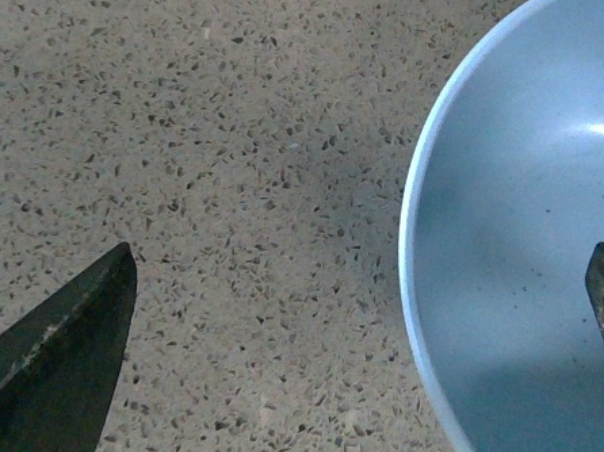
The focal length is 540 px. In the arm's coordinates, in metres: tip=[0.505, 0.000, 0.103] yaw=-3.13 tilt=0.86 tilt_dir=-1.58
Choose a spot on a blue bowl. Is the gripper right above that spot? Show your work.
Blue bowl: at (584, 127)
Spot straight below the gripper: (328, 289)
Error right in the picture ≈ 0.078 m
Error up in the picture ≈ 0.048 m
Picture right, in the arm's axes = (cos(yaw), sin(yaw)) = (cos(-3.13), sin(-3.13)) = (-1.000, -0.012)
Picture up, in the arm's axes = (-sin(yaw), cos(yaw)) = (0.012, -1.000)
Move = error right × picture right + error up × picture up = 0.078 × (-1.000, -0.012) + 0.048 × (0.012, -1.000) = (-0.077, -0.049) m
New position = tip + move = (0.505, 0.000) + (-0.077, -0.049) = (0.428, -0.049) m
Length of the move = √((-0.077)² + (-0.049)²) = 0.091 m
Lined up (within 0.02 m)? 0.091 ≥ 0.02, so no
